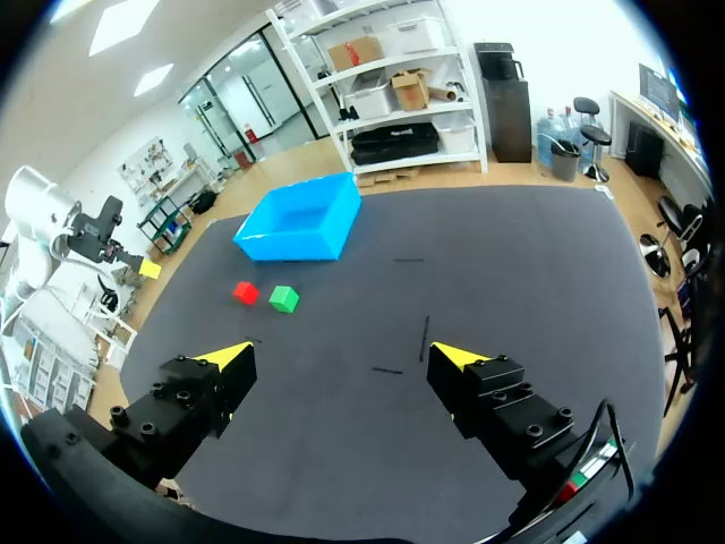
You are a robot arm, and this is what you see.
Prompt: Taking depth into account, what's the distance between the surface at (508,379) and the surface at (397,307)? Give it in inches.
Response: About 9.3 inches

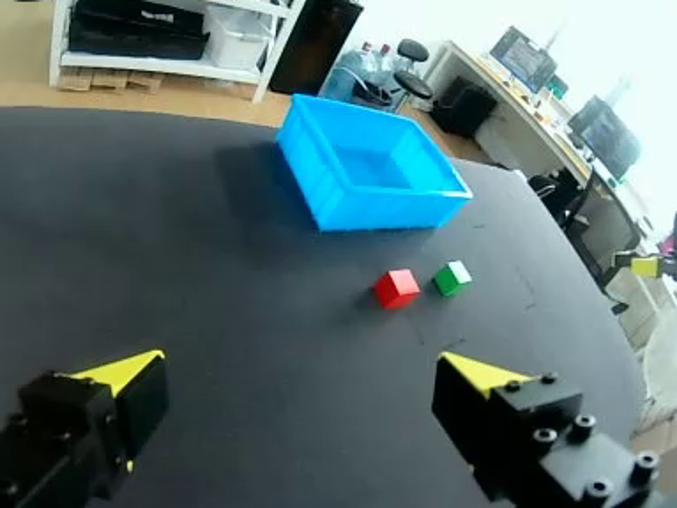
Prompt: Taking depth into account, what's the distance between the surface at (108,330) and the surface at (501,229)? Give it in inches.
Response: About 24.9 inches

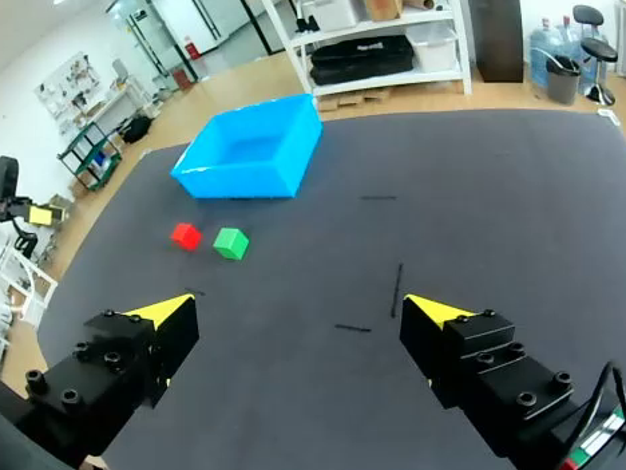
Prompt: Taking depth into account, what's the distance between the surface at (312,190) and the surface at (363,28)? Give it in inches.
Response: About 59.0 inches

